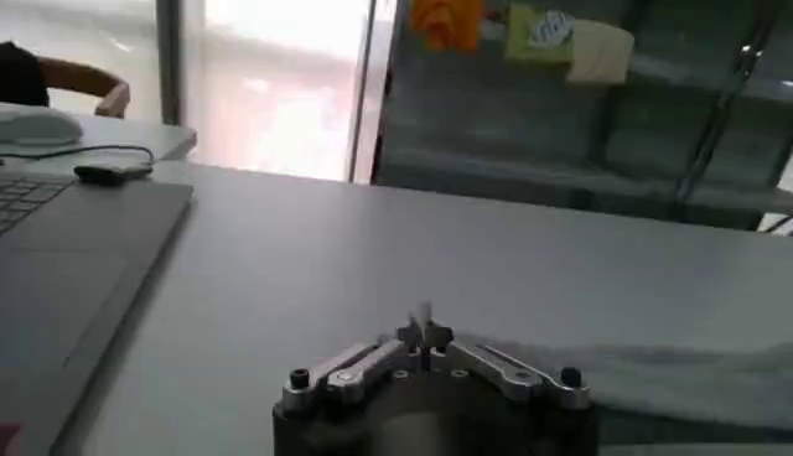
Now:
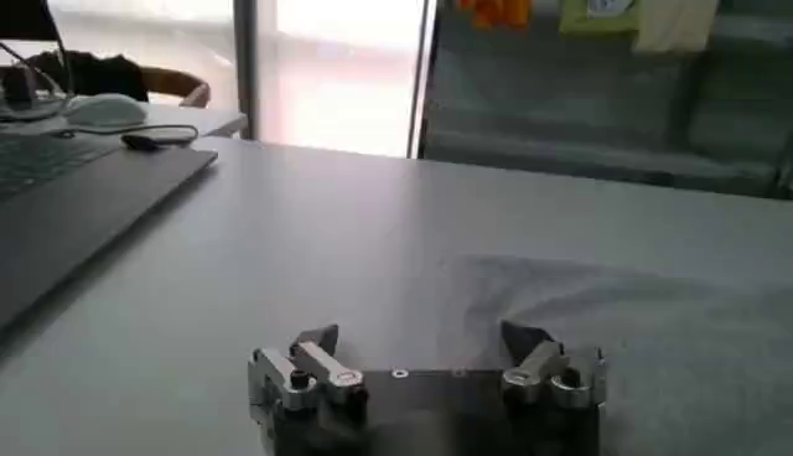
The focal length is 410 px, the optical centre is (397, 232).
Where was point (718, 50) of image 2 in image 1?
[632, 83]
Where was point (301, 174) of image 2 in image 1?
[288, 210]
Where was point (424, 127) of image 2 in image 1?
[379, 144]
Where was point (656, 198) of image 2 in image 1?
[614, 228]
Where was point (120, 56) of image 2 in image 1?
[10, 44]
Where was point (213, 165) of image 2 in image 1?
[192, 201]
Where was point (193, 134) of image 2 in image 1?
[149, 159]
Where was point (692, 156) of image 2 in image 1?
[612, 175]
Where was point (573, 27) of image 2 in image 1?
[517, 57]
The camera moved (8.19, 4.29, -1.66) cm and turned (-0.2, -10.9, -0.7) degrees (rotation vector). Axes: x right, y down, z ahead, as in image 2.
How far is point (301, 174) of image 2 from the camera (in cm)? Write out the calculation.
Match in image 1: (288, 210)
Lens distortion: small
Without the rotation = (288, 210) rotated by (0.2, 10.9, 0.7) degrees = (369, 208)
Parallax in x = 369 − 301 = 68 px
Pixels from centre = 369 − 397 = -28 px
Depth = (focal length × move right − pixels from centre × move ahead) ÷ parallax = (410 × 8.19 − (-28) × (-1.66)) ÷ 68 = (3357.9 − 46.48) ÷ 68 = 3311.42 ÷ 68 = 48.7 cm
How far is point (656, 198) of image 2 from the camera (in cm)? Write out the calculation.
Match in image 1: (614, 228)
Lens distortion: small
Without the rotation = (614, 228) rotated by (0.2, 10.9, 0.7) degrees = (727, 229)
Parallax in x = 727 − 656 = 71 px
Pixels from centre = 727 − 397 = 330 px
Depth = (focal length × move right − pixels from centre × move ahead) ÷ parallax = (410 × 8.19 − 330 × (-1.66)) ÷ 71 = (3357.9 − (-547.8)) ÷ 71 = 3905.7 ÷ 71 = 55.0 cm
